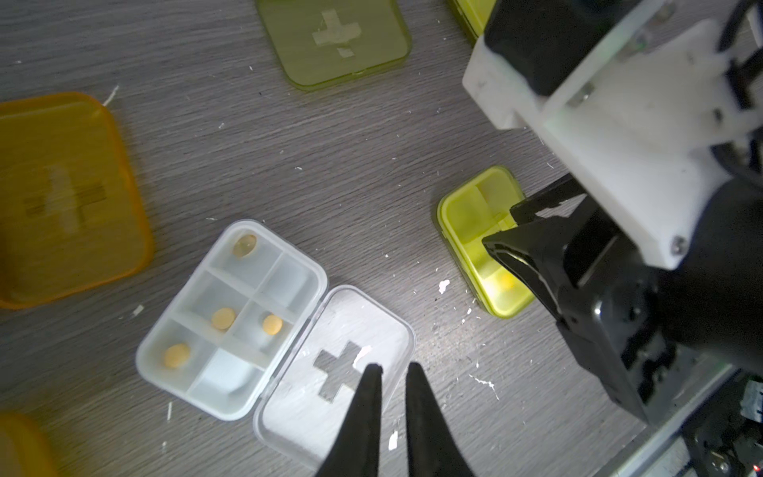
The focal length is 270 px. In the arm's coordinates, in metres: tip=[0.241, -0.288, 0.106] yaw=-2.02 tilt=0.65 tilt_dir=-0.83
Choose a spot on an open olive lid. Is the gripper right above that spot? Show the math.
Open olive lid: pixel (334, 36)
Going straight down, the gripper lands at: (352, 328)
Offset right in the picture ~ -0.016 m
Offset up in the picture ~ 0.195 m
Picture right, in the arm's axes = (cos(yaw), sin(yaw)) = (cos(-2.02), sin(-2.02)) = (-0.434, -0.901)
Picture up, in the arm's axes = (-sin(yaw), cos(yaw)) = (0.901, -0.434)
Move = offset right * picture right + offset up * picture up = -0.016 * (-0.434, -0.901) + 0.195 * (0.901, -0.434) = (0.183, -0.070) m
Target = tip + move = (0.241, -0.288) + (0.183, -0.070) = (0.424, -0.358) m
Length of the move = sqrt(0.183**2 + (-0.070)**2) = 0.196 m
Lined up (within 0.02 m)? 0.196 >= 0.02, so no
